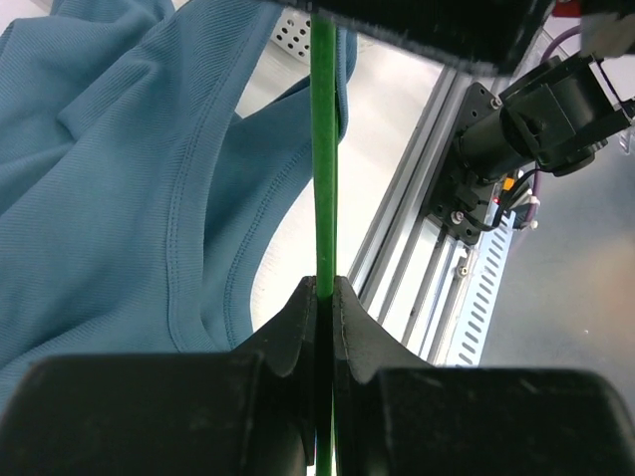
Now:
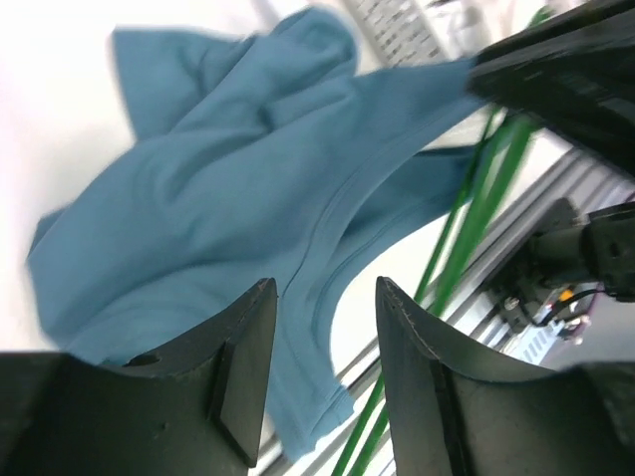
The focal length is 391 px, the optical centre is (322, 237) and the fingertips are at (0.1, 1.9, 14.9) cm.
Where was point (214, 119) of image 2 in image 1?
[4, 148]
